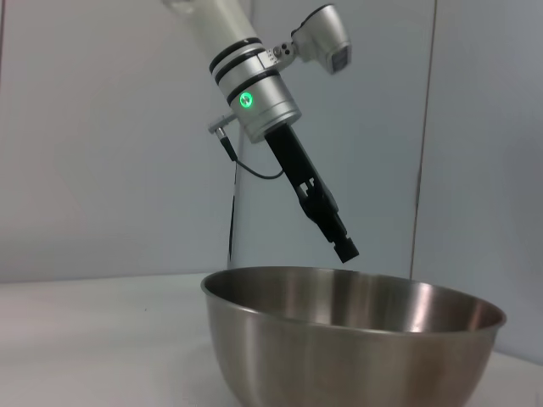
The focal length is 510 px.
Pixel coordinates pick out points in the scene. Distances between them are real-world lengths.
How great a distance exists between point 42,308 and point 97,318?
74mm

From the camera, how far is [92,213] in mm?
751

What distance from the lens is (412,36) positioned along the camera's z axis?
2.334 feet

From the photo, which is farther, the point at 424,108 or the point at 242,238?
the point at 242,238

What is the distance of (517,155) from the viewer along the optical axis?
0.599 meters

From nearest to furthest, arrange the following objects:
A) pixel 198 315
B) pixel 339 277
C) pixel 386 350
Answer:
1. pixel 386 350
2. pixel 339 277
3. pixel 198 315

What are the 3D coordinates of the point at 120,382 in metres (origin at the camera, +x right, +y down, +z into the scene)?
(-0.128, 0.147, 0.426)

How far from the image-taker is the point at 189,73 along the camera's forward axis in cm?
80.8

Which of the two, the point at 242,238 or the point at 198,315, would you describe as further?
the point at 242,238

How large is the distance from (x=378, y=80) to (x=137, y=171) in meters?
0.381

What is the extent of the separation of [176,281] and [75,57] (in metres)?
0.355

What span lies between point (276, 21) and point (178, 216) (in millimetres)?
347

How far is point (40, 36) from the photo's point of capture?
2.253 feet

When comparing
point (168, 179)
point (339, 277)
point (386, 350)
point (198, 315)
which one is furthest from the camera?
point (168, 179)

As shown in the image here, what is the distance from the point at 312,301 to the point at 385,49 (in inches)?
16.55

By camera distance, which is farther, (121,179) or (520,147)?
(121,179)

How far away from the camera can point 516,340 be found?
0.596 metres

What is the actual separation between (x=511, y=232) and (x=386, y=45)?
31.0 cm

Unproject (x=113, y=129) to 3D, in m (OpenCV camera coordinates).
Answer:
(-0.239, -0.110, 0.754)

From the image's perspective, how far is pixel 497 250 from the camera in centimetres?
61.7

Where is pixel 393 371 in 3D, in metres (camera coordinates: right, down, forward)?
(0.064, 0.093, 0.286)

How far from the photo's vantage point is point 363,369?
0.939 ft

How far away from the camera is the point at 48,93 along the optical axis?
0.700 m
